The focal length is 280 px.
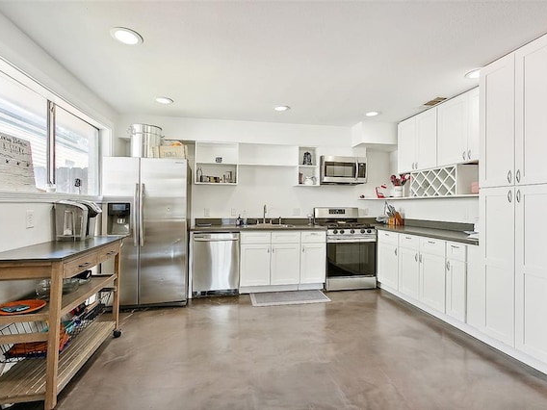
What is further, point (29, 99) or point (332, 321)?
point (332, 321)

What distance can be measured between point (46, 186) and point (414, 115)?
428 cm

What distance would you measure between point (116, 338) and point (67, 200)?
133cm

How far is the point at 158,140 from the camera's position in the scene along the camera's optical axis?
3.71m

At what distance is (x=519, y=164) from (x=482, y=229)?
0.62 m

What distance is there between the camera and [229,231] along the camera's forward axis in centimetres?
383

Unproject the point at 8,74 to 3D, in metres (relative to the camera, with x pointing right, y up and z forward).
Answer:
(-1.94, 0.95, 2.07)

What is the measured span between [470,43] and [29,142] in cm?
350

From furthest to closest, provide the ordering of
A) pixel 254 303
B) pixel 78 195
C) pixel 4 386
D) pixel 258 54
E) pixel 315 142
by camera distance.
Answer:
pixel 315 142
pixel 254 303
pixel 78 195
pixel 258 54
pixel 4 386

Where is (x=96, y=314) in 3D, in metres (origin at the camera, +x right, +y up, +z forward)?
(-1.64, -1.02, 2.64)

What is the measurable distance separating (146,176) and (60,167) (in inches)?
33.1

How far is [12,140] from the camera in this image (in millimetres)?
2040

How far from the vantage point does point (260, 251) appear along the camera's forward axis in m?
3.93

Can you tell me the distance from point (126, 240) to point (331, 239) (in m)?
2.68

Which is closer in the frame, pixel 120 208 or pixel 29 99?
pixel 29 99

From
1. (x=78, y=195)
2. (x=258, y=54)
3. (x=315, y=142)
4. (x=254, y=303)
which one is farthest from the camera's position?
(x=315, y=142)

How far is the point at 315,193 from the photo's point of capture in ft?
15.5

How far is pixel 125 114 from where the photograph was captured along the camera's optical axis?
12.9 feet

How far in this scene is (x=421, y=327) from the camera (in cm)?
291

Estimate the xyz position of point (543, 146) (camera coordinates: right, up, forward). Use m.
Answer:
(1.96, 0.42, 2.07)

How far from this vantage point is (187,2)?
5.67 ft

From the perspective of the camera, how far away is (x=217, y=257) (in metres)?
3.79

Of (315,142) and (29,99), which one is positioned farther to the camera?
(315,142)
